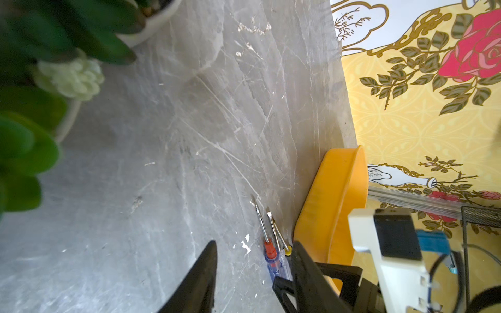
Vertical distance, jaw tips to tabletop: 8.6 centimeters
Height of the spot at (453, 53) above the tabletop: 18.7 centimeters
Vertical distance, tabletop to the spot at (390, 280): 13.9 centimeters
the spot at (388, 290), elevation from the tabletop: 13.8 centimeters
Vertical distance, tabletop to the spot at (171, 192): 0.0 centimeters
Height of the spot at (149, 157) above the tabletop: 0.0 centimeters
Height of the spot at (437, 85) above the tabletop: 17.1 centimeters
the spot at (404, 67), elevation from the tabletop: 11.3 centimeters
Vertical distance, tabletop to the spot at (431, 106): 16.6 centimeters
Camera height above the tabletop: 14.8 centimeters
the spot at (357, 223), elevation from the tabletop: 11.3 centimeters
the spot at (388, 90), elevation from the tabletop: 8.2 centimeters
